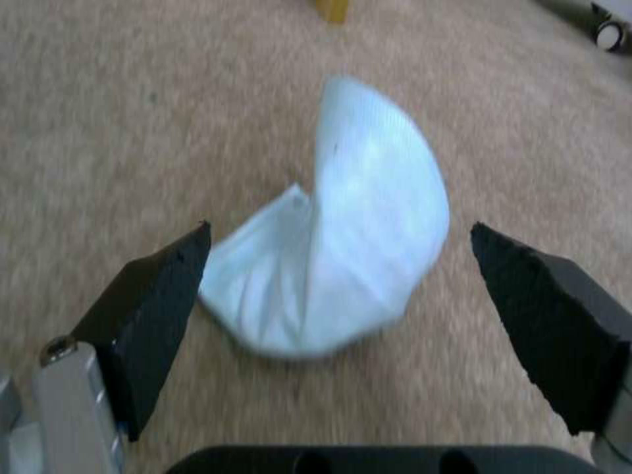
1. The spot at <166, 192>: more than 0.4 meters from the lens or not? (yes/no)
no
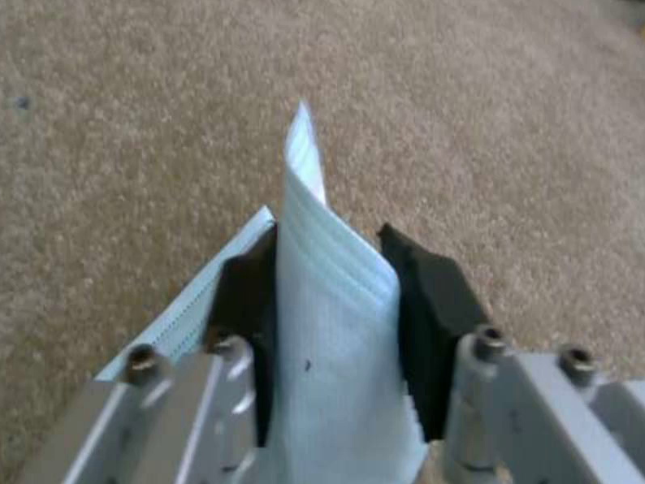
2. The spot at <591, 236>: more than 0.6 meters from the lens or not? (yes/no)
no
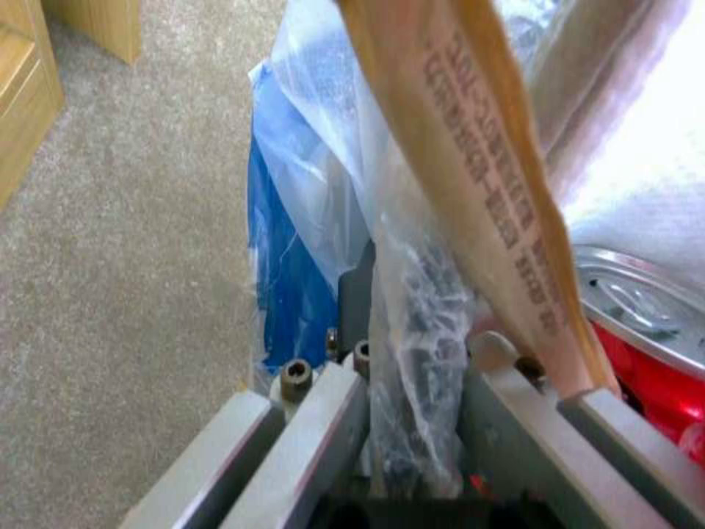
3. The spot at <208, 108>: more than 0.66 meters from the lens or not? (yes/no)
no
